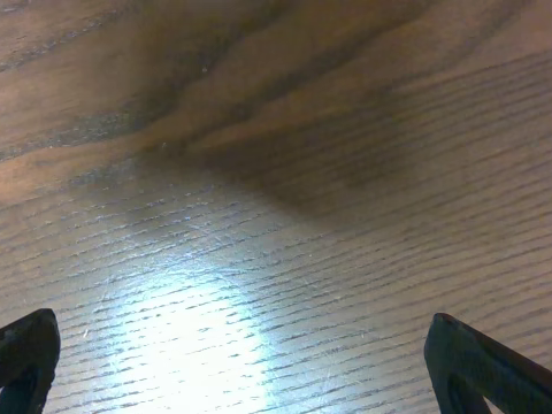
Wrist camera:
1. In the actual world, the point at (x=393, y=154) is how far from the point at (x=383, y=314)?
From the point at (x=393, y=154) to the point at (x=383, y=314) it is 6.2 cm.
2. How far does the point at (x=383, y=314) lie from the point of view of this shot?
The point at (x=383, y=314) sits 15.0 cm from the camera.
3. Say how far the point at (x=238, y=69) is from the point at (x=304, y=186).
The vector from the point at (x=238, y=69) to the point at (x=304, y=186) has a length of 4.9 cm.
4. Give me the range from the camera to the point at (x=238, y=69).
The picture puts the point at (x=238, y=69) at a depth of 13.3 cm.
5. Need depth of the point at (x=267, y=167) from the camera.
The point at (x=267, y=167) has a depth from the camera of 13.9 cm.
